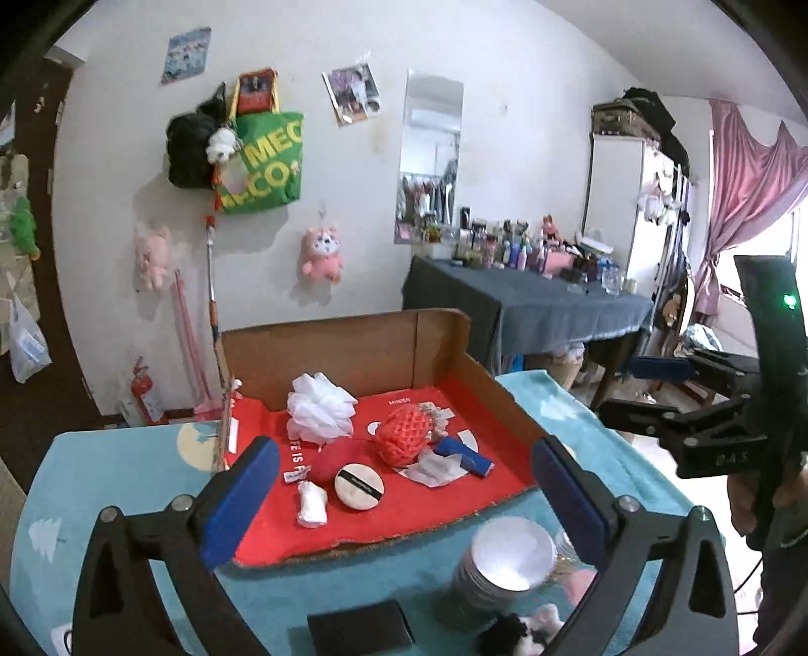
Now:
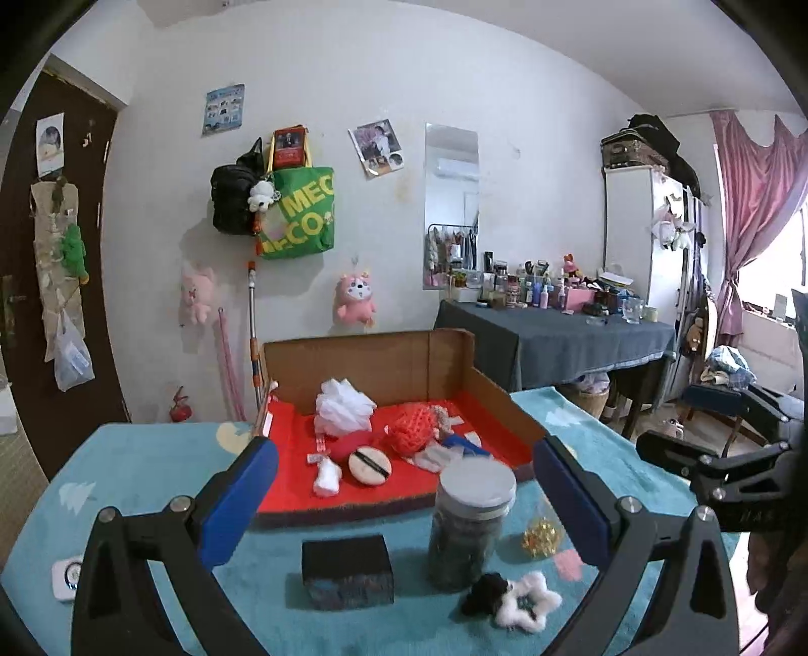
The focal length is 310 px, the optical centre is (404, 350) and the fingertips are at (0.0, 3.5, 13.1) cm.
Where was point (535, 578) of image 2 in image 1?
[548, 610]
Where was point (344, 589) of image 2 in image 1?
out of view
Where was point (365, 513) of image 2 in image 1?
[359, 545]
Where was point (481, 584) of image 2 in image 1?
[497, 627]
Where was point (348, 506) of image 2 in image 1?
[340, 544]
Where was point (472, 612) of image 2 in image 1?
[489, 653]
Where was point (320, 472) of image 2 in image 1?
[304, 500]
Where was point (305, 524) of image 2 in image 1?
[294, 564]
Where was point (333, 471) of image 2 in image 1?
[318, 497]
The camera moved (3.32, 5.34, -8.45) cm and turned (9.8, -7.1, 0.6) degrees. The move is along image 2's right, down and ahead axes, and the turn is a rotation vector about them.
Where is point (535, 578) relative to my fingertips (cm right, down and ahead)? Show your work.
Same point in image 1: (548, 610)
Lens distortion: too large to triangulate
Depth ≈ 20.5 cm
Right of the camera ≈ 11.8 cm
Down from the camera ≈ 20.6 cm
From the fingertips = (right, down, depth) - fingertips = (11.8, 20.6, 20.5) - (0.0, 3.5, 13.1) = (11.8, 17.1, 7.4) cm
Would the fingertips close on that exact spot? no
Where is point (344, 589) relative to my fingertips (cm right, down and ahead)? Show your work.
Same point in image 1: out of view, so can't triangulate
Depth ≈ 18.1 cm
Right of the camera ≈ -4.6 cm
Down from the camera ≈ 18.2 cm
From the fingertips = (right, down, depth) - fingertips = (-4.6, 18.2, 18.1) - (0.0, 3.5, 13.1) = (-4.6, 14.7, 5.0) cm
Would the fingertips close on that exact spot? no
